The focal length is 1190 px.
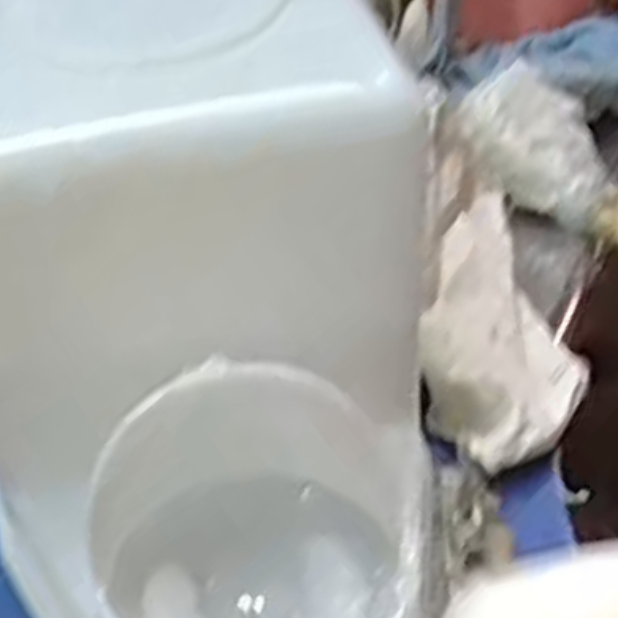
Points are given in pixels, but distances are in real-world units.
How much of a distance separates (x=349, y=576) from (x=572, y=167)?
0.294 metres

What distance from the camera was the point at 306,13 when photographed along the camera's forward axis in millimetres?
338

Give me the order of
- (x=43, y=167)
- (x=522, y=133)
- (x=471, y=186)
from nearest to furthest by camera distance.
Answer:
(x=43, y=167)
(x=471, y=186)
(x=522, y=133)

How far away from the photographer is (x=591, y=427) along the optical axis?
1.014m

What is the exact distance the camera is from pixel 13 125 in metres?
0.306

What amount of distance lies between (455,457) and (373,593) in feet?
0.360

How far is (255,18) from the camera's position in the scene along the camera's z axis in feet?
1.108

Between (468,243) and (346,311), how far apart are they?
18.3 cm

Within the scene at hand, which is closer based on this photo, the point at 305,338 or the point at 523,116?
the point at 305,338

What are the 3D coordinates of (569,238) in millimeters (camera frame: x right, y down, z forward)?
(123, -33, 567)

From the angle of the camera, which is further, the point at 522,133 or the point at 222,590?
the point at 522,133

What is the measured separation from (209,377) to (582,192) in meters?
0.303

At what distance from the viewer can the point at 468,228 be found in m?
0.509

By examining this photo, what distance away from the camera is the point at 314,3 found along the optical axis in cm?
34.3

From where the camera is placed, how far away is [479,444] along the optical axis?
42.3 cm

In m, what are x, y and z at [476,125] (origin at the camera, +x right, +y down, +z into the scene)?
(0.079, -0.086, 0.572)

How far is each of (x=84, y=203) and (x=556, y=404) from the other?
21.4cm

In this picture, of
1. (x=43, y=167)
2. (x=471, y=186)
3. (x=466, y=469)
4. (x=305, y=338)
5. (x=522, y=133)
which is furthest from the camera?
(x=522, y=133)

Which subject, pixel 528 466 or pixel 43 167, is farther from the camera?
pixel 528 466

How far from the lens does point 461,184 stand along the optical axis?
516 millimetres

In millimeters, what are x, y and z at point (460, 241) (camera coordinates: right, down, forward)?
(63, -28, 500)

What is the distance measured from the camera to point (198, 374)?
12.15 inches

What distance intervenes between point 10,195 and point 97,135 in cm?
2.6
